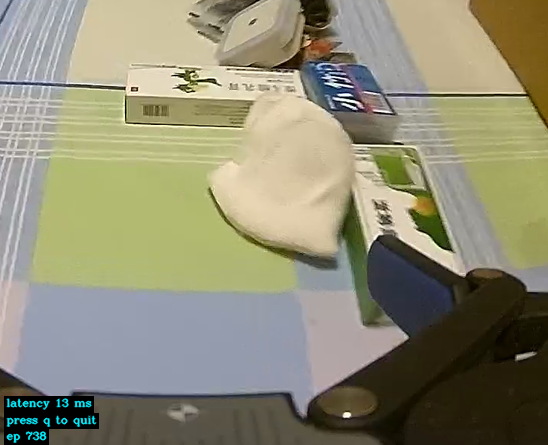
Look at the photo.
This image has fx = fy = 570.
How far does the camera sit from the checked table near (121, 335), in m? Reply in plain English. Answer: Roughly 0.284 m.
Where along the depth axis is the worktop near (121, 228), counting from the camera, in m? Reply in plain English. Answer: Close to 0.327 m.
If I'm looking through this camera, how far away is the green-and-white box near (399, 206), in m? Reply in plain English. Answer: Approximately 0.331 m.
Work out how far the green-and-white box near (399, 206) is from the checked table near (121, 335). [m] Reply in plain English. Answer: approx 0.172 m
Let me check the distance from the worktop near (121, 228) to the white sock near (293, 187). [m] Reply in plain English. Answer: It's about 0.103 m.
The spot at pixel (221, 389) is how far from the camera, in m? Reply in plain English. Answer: About 0.276 m.
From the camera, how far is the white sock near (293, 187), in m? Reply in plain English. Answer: The camera is 0.325 m from the white sock near (293, 187).
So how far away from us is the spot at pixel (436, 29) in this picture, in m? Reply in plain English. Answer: Somewhere near 0.520 m.
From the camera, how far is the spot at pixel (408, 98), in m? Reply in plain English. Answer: It's roughly 0.447 m from the lens.
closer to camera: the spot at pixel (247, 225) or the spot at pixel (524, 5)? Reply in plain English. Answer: I'd say the spot at pixel (247, 225).
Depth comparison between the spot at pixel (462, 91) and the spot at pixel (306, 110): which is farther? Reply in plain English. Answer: The spot at pixel (462, 91) is further.
